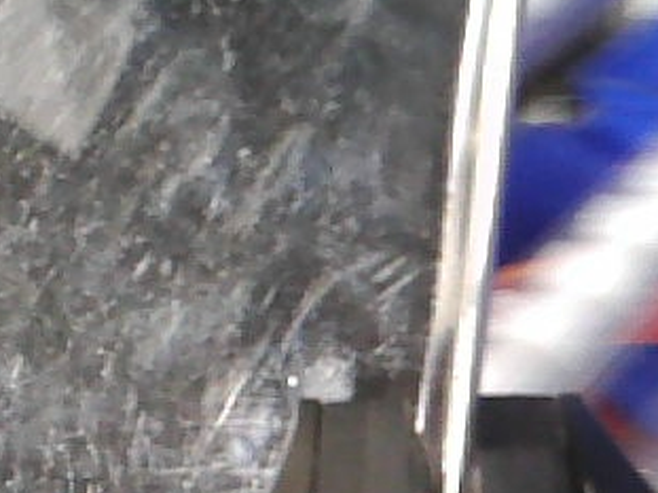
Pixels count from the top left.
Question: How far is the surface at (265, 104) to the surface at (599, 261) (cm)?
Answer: 29.8cm

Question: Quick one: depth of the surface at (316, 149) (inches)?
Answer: 5.8in

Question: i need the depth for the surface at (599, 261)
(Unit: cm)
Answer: 42.0cm

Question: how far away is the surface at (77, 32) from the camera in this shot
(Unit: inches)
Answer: 6.2in

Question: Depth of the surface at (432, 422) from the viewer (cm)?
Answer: 11.6cm

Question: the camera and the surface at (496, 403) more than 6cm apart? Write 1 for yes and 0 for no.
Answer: 1

